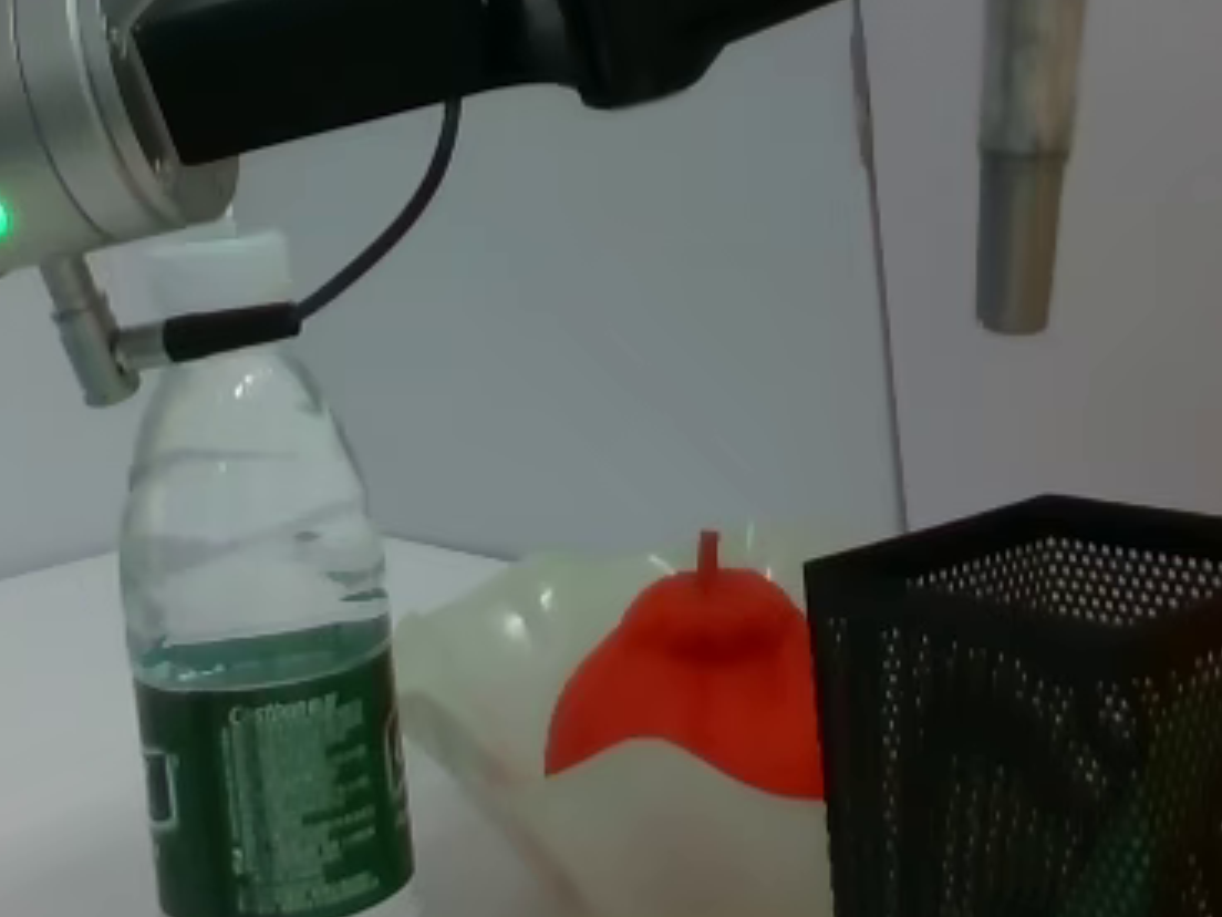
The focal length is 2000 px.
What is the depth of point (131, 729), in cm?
68.3
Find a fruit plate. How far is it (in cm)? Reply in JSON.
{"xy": [529, 699], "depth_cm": 56.7}
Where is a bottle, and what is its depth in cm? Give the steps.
Position in the image: (263, 686)
Edges: (141, 712), (389, 685)
Size in the image = sqrt((389 - 141)**2 + (712 - 685)**2) = 249 px
Real size ~ 5.5 cm
Distance from the camera = focal length * real size / size in the image = 2000 * 5.5 / 249 = 44.2 cm
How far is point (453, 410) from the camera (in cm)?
87.0
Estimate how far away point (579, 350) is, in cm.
79.5
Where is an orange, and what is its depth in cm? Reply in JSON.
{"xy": [722, 672], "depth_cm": 49.6}
